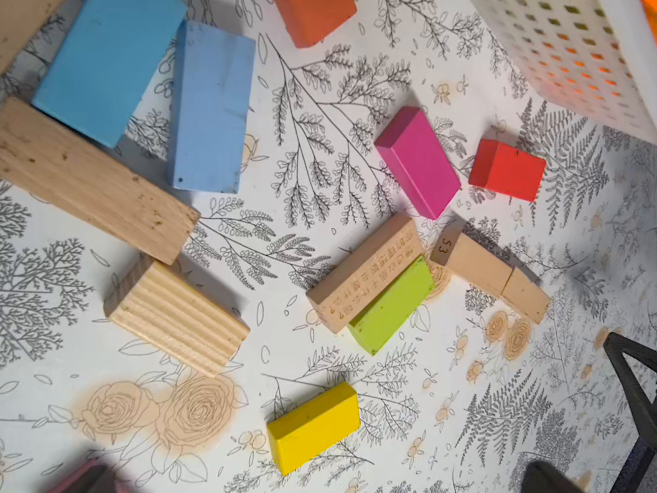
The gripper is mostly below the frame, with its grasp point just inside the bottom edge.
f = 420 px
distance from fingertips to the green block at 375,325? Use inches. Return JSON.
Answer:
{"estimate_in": 6.4}
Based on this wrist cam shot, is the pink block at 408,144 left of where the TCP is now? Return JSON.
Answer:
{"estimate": false}
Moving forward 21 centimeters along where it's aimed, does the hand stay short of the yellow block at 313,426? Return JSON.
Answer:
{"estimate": false}
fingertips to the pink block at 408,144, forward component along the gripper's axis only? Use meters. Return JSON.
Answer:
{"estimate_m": 0.163}
